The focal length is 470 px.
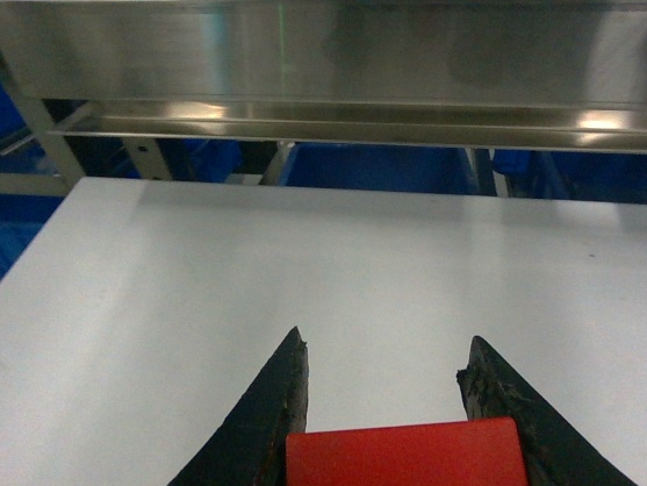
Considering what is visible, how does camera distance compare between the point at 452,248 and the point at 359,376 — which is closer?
the point at 359,376

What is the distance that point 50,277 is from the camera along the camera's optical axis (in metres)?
0.40

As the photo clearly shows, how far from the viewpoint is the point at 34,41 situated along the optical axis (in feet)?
1.10

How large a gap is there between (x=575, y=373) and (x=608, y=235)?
13.5cm

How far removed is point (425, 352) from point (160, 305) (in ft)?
0.67

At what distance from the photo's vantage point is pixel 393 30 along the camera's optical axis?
0.28 meters

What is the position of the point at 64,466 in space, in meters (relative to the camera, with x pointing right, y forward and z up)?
(-0.160, 0.294, -0.139)

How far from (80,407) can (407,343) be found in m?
0.23

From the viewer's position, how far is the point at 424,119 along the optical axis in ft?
1.09

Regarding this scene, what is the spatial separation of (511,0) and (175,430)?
327mm

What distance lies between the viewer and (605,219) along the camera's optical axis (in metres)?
0.38

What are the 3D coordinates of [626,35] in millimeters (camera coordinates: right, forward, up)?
(173, 257, 119)

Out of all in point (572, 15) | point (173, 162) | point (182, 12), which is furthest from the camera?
point (173, 162)

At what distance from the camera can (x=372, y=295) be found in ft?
1.16

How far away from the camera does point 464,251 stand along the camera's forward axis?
37.4 centimetres

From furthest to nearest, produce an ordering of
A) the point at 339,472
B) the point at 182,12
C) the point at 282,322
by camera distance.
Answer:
1. the point at 282,322
2. the point at 182,12
3. the point at 339,472

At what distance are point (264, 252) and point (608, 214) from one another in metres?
0.29

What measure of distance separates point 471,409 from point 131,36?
0.32 meters

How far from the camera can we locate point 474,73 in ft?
0.94

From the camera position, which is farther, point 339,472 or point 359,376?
point 359,376

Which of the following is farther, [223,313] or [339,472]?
[223,313]

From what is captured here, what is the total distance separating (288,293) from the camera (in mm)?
364

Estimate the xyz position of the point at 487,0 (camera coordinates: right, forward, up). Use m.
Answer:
(0.091, 0.255, 0.136)
